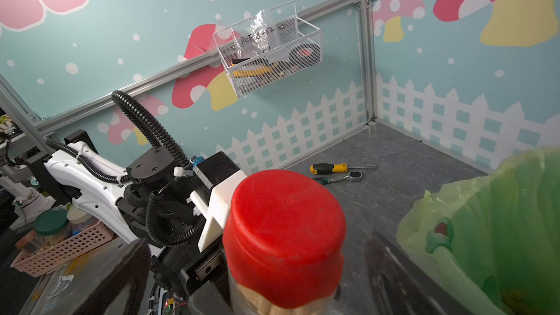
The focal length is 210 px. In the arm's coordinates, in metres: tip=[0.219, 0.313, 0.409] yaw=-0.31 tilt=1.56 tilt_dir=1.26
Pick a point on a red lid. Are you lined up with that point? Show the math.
Red lid: pixel (285, 226)
Where the gripper would land if lowered vertically: (253, 255)
Offset right in the image ≈ 0.016 m
Offset up in the image ≈ 0.010 m
Image right, in the arm's axes = (cos(yaw), sin(yaw)) = (cos(-0.31), sin(-0.31)) = (0.952, -0.305)
Image up, in the arm's axes = (-sin(yaw), cos(yaw)) = (0.305, 0.952)
Move = offset right * image right + offset up * image up = 0.016 * (0.952, -0.305) + 0.010 * (0.305, 0.952) = (0.018, 0.005) m
Goal = tip + move = (0.219, 0.313) + (0.018, 0.005) = (0.237, 0.318) m
Length of the move = sqrt(0.018^2 + 0.005^2) = 0.019 m
Lined up (within 0.02 m)? 0.019 < 0.02, so yes
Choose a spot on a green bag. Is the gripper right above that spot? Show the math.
Green bag: pixel (479, 233)
Where the gripper would land if lowered vertically: (253, 255)
Offset right in the image ≈ 0.192 m
Offset up in the image ≈ 0.090 m
Image right, in the arm's axes = (cos(yaw), sin(yaw)) = (cos(-0.31), sin(-0.31)) = (0.952, -0.305)
Image up, in the arm's axes = (-sin(yaw), cos(yaw)) = (0.305, 0.952)
Move = offset right * image right + offset up * image up = 0.192 * (0.952, -0.305) + 0.090 * (0.305, 0.952) = (0.210, 0.027) m
Goal = tip + move = (0.219, 0.313) + (0.210, 0.027) = (0.429, 0.340) m
Length of the move = sqrt(0.210^2 + 0.027^2) = 0.212 m
Lined up (within 0.02 m)? 0.212 >= 0.02, so no
